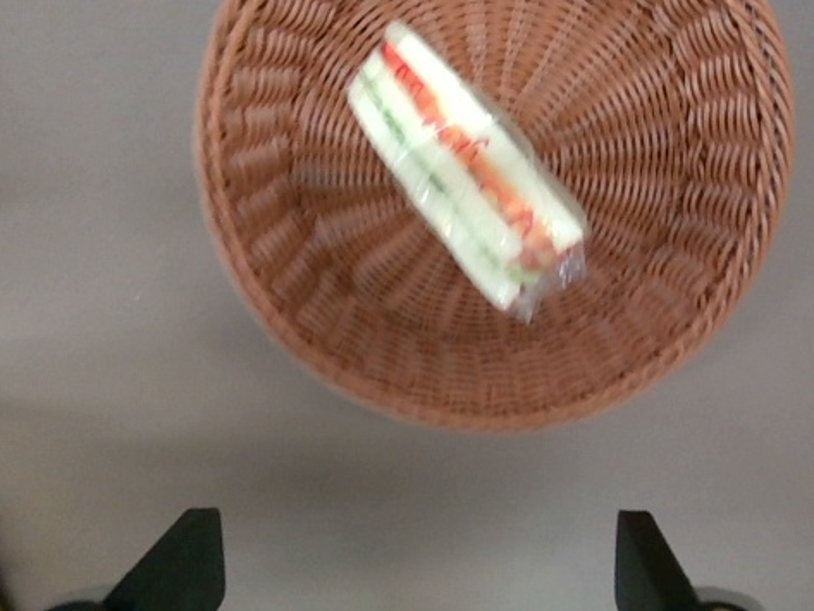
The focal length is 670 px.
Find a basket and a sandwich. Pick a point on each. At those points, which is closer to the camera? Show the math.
Basket: pixel (264, 277), depth ≈ 35.5 cm
Sandwich: pixel (465, 193), depth ≈ 28.4 cm
Compare the depths: 28.4 < 35.5
Closer: sandwich
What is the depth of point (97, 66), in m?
0.357
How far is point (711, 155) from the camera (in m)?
0.354
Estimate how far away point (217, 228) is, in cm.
33.6
